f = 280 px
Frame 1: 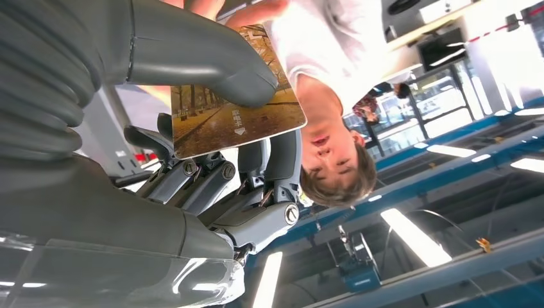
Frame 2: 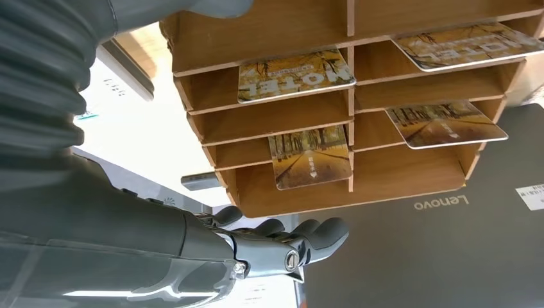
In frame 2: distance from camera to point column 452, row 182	0.23 m
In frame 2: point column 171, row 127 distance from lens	0.37 m
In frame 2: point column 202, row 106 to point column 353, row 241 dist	0.26 m
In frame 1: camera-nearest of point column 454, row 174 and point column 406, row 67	point column 406, row 67
